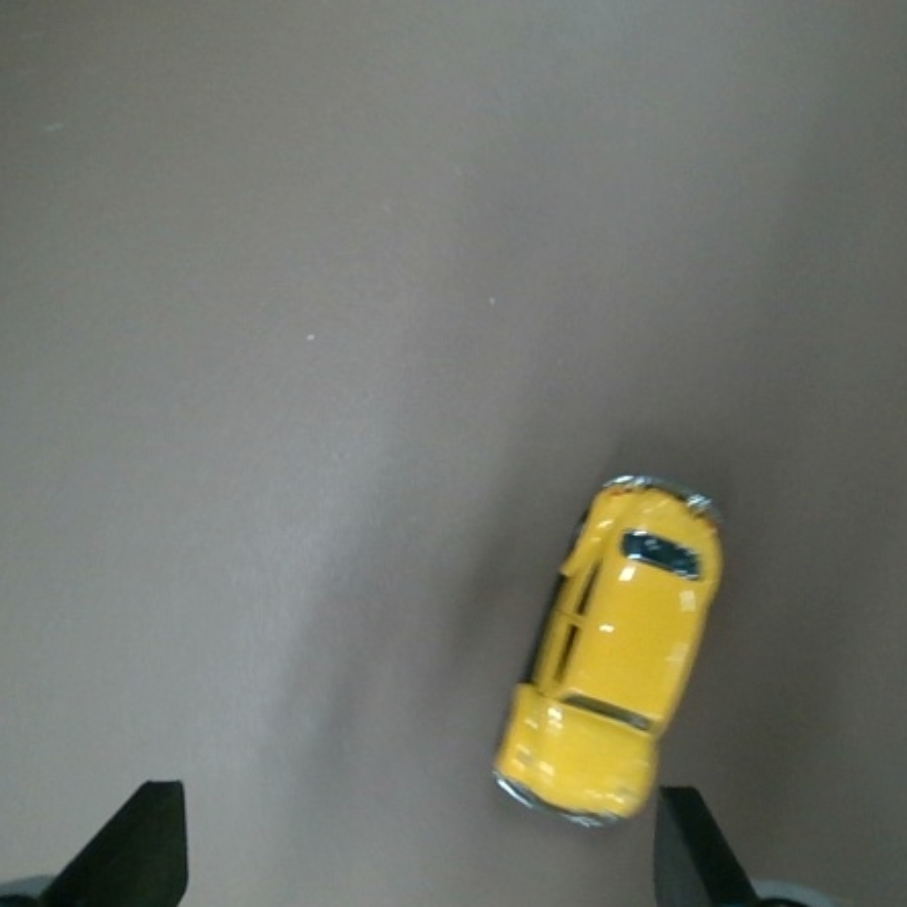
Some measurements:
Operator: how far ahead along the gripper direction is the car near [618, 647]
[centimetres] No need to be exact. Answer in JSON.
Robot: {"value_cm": 7}
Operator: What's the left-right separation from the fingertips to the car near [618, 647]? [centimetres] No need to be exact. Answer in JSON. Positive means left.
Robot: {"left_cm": -5}
